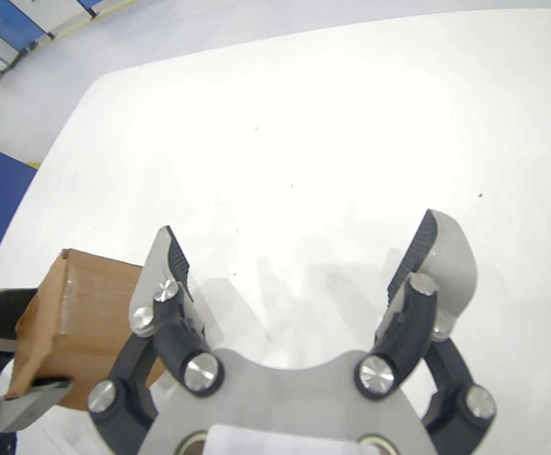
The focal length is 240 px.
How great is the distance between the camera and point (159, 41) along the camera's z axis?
200.5 cm

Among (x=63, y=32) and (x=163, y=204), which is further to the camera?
(x=63, y=32)

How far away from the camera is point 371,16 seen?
1.23 meters

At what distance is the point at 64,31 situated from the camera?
3303 mm

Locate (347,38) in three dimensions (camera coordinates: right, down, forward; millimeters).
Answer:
(97, -251, 296)

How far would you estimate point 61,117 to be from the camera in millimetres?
2162

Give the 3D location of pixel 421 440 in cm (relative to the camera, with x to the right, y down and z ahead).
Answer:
(3.1, 4.5, 4.8)

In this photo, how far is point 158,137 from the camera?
37.2 cm

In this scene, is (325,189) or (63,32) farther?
(63,32)

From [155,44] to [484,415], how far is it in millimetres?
2791

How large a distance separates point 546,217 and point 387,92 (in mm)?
184

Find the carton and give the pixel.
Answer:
[81, 304]

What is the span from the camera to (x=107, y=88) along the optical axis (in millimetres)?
507

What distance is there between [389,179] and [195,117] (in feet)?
0.96

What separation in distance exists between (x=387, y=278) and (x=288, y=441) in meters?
0.17

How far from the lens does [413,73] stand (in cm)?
24.4

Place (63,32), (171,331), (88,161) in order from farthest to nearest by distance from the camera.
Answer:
(63,32) → (88,161) → (171,331)

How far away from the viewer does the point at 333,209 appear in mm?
229
